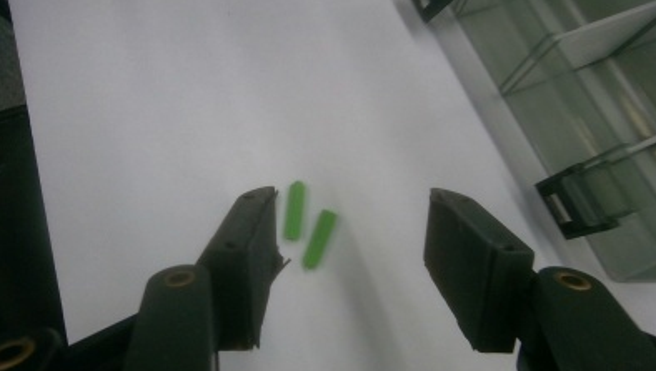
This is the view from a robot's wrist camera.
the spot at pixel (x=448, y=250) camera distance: 83 mm
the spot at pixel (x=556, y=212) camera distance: 153 mm
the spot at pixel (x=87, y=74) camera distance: 170 mm
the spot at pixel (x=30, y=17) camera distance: 177 mm
